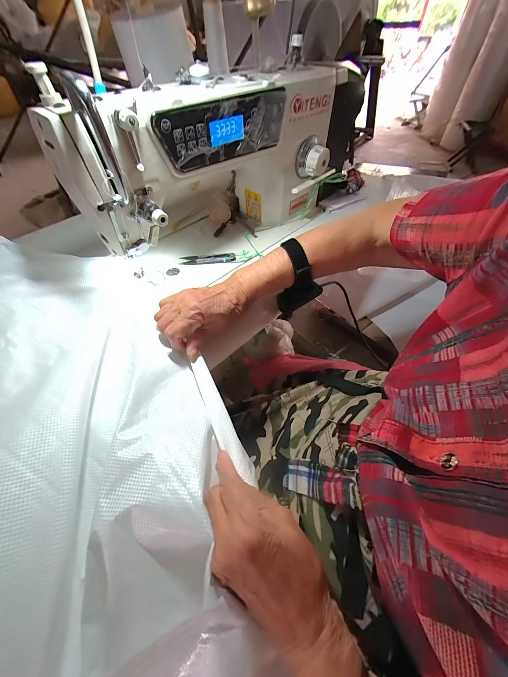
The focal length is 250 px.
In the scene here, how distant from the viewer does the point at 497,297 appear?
0.687ft

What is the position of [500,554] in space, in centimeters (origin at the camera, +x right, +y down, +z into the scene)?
(14.1, 12.3, 14.5)

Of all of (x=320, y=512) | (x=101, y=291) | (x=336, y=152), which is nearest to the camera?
(x=320, y=512)

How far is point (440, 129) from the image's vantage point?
75.63 inches

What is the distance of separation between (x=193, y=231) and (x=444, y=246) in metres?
0.41

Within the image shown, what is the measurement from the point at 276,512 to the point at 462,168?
7.914 feet

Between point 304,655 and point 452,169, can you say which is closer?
point 304,655

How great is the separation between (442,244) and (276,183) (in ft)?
0.96

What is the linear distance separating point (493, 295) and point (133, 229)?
39.5cm

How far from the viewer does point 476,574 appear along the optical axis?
152mm

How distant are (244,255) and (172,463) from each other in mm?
344

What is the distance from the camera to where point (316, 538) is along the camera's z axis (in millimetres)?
297

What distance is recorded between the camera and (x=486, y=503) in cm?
16.4

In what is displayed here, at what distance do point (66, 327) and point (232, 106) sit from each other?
12.98 inches

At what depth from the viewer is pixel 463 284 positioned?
0.753 feet

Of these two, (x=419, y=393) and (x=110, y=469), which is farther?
(x=419, y=393)

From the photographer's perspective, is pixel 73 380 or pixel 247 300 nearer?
pixel 73 380

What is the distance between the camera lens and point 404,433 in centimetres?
22.2

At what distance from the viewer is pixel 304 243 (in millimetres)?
330

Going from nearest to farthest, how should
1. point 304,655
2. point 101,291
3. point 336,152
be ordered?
point 304,655 < point 101,291 < point 336,152

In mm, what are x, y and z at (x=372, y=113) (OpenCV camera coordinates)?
(672, -1271, 1432)

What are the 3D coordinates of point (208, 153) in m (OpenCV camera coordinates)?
(-0.058, -0.235, 0.323)

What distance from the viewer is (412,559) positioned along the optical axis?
17.2 centimetres
